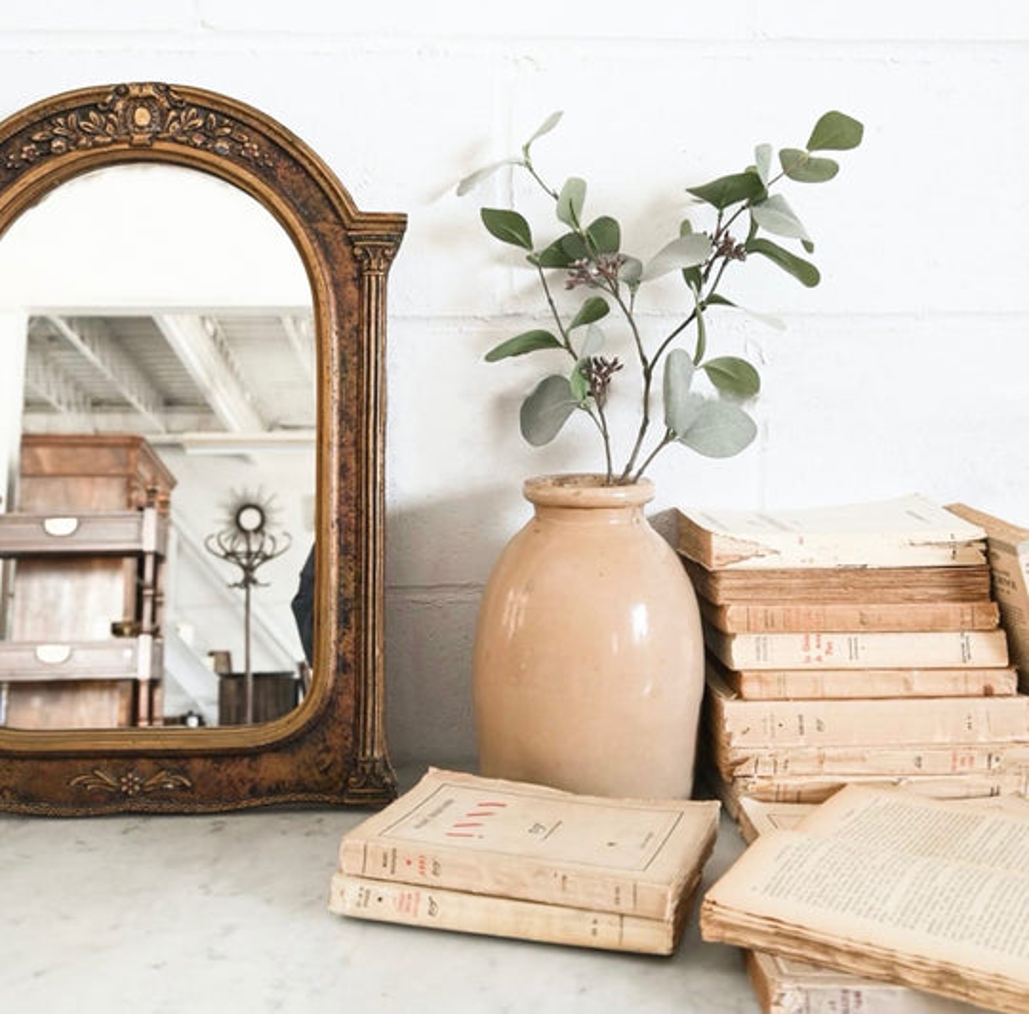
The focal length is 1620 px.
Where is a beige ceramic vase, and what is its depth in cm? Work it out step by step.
Pixel: (589, 648)
Opposite edges: (578, 477), (597, 793)
Apparent span = √((597 − 578)² + (793 − 477)²) = 317 px
Actual span ≈ 18.1 cm
Distance from the camera = focal length × actual span / apparent span = 1620 × 18.1 / 317 = 92.5 cm
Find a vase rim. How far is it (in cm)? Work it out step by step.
Pixel: (585, 490)
Opposite edges: (523, 488), (652, 494)
Apparent span = √((652 − 523)² + (494 − 488)²) = 129 px
Actual span ≈ 7.5 cm
Distance from the camera = focal length × actual span / apparent span = 1620 × 7.5 / 129 = 94.2 cm
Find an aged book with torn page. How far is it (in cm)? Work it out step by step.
Pixel: (538, 843)
Opposite edges: (347, 835), (706, 854)
Apparent span = √((706 − 347)² + (854 − 835)²) = 360 px
Actual span ≈ 18.1 cm
Distance from the camera = focal length × actual span / apparent span = 1620 × 18.1 / 360 = 81.5 cm
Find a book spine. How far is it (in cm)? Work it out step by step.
Pixel: (498, 915)
Opposite edges: (330, 892), (677, 942)
Apparent span = √((677 − 330)² + (942 − 892)²) = 351 px
Actual span ≈ 17.2 cm
Distance from the camera = focal length × actual span / apparent span = 1620 × 17.2 / 351 = 79.4 cm
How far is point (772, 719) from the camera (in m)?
0.95
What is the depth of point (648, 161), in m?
1.08
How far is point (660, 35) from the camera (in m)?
1.08
